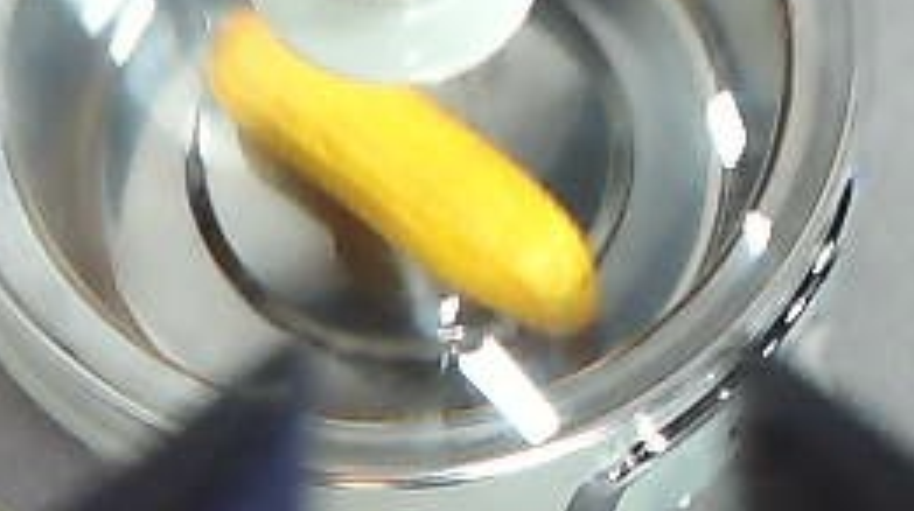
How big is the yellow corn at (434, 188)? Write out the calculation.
True span ≈ 13.0 cm
Opposite edges: (221, 32), (597, 307)
Apparent span = sqrt((597 - 221)^2 + (307 - 32)^2) = 466 px
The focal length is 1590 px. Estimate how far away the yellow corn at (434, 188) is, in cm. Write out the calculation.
Distance from the camera = focal length * true span / apparent span = 1590 * 13.0 / 466 = 44.4 cm
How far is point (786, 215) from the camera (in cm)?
38.3
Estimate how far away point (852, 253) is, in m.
0.52
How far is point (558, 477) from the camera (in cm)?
36.1
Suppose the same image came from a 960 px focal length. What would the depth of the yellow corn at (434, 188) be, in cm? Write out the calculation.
Distance from the camera = focal length * true span / apparent span = 960 * 13.0 / 466 = 26.8 cm
